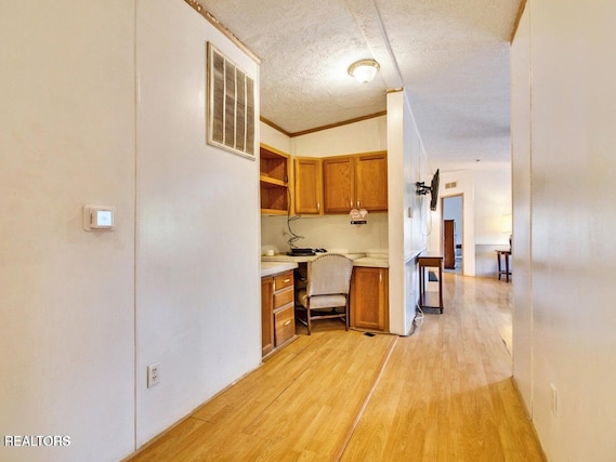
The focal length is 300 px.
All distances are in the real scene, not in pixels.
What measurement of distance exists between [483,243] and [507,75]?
218 inches

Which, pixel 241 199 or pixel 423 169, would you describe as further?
pixel 423 169

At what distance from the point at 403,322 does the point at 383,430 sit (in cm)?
165

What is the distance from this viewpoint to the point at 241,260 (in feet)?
8.02

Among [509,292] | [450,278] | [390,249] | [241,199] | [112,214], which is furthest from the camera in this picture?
[450,278]

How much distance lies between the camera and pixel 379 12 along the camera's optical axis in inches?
81.5

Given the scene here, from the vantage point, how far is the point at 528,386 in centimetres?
176

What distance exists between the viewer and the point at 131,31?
1591 mm

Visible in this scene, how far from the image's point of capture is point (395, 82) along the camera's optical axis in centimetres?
308

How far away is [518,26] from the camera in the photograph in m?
2.03

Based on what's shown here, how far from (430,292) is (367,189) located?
2.93 metres

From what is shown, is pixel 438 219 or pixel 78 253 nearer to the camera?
pixel 78 253

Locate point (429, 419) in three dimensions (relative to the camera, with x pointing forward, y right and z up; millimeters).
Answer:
(1808, 743, -1150)

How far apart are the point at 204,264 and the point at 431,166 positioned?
617 centimetres

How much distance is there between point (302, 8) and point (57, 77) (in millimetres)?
1534

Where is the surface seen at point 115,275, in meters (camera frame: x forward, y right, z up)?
(1.51, -0.94, -0.22)

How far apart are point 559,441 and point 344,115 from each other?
3.68 m

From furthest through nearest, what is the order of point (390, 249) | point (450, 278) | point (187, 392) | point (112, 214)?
point (450, 278) > point (390, 249) > point (187, 392) > point (112, 214)

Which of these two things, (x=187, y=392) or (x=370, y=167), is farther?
(x=370, y=167)

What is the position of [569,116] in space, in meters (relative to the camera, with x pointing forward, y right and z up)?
(1.10, 0.99, 0.43)

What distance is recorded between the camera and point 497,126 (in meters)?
4.17

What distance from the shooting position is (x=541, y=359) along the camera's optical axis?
1.47m

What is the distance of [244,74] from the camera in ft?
8.05
